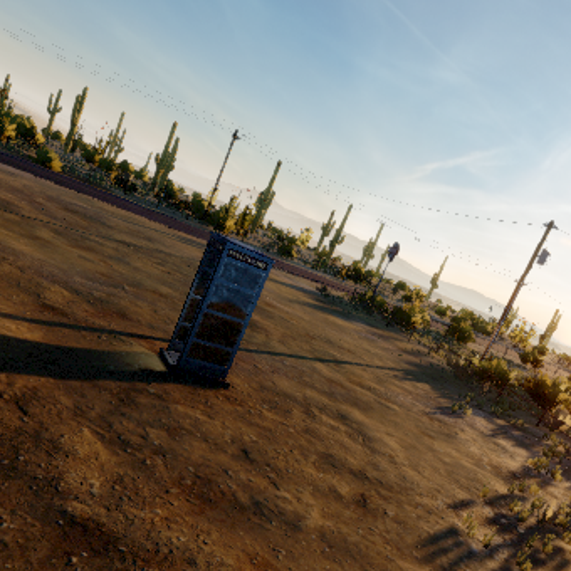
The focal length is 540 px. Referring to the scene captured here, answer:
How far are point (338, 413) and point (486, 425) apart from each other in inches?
299

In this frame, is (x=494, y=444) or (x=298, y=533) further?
(x=494, y=444)

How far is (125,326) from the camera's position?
1218 cm

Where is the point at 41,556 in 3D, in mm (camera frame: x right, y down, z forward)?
(-2080, 2341, 4546)

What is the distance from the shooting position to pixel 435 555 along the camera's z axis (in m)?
7.12

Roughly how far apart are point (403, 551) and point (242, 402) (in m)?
4.42

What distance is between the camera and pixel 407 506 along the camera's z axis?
330 inches

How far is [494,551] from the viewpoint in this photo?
25.8 feet

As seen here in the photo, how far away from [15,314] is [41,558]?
6502 mm

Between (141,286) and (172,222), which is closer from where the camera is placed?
(141,286)

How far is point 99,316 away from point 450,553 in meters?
8.71

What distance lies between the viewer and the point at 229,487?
6.88 m

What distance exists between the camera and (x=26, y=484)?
5.48 meters

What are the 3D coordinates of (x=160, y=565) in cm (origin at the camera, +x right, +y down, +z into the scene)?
(-118, 267, 491)

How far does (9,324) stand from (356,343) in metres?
14.7

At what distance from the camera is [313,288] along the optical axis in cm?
3541

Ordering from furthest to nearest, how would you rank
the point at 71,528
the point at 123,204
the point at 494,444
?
1. the point at 123,204
2. the point at 494,444
3. the point at 71,528

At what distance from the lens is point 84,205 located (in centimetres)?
2768

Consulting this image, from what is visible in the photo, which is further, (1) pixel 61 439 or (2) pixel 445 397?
(2) pixel 445 397

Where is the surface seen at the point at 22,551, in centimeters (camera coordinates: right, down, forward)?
(-222, 229, 454)

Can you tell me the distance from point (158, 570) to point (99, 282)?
37.5 ft

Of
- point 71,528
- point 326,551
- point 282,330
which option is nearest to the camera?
point 71,528

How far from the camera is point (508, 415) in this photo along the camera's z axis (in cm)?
1981
